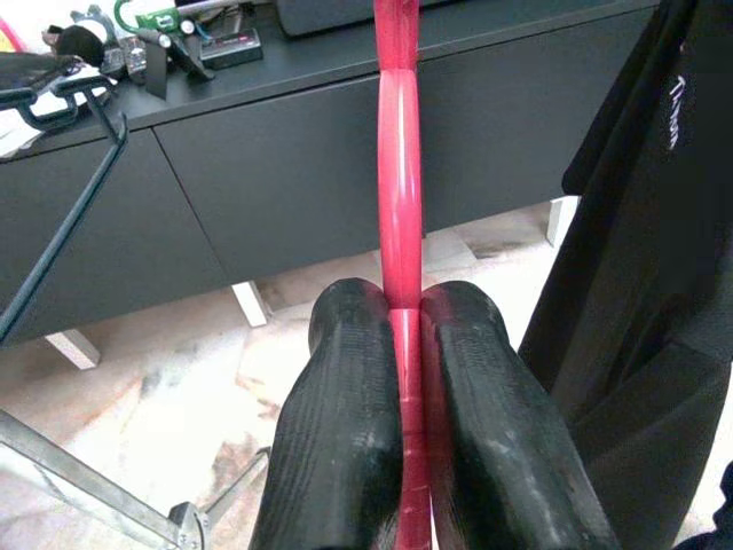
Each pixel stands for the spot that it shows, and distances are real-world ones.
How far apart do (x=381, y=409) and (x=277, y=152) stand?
686mm

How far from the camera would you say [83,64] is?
2.362ft

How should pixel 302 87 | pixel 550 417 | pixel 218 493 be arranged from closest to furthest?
pixel 550 417
pixel 302 87
pixel 218 493

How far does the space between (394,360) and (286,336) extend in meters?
0.997

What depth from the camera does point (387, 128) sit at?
9.7cm

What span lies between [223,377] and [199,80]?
0.592m

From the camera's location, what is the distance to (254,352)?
1023 mm

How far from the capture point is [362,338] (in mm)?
72

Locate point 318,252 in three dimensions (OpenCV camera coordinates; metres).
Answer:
(-0.099, -0.036, 0.862)

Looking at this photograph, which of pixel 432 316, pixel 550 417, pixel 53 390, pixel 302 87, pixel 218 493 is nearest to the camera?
pixel 550 417

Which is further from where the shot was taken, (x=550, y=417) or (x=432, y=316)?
(x=432, y=316)

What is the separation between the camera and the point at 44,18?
0.853 meters

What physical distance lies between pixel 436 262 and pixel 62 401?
2.901 feet

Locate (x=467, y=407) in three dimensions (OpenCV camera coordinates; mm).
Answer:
(13, 18, 62)

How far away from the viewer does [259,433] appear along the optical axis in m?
0.889

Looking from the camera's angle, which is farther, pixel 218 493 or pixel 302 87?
pixel 218 493

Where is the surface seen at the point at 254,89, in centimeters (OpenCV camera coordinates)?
(-16.0, -24.7, 63.5)

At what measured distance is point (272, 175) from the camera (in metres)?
0.727

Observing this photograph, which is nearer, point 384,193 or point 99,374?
point 384,193

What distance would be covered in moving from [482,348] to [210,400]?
0.982 meters

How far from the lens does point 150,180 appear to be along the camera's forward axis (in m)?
0.687

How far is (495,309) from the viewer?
8.4 cm

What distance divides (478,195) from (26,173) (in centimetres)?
70.0
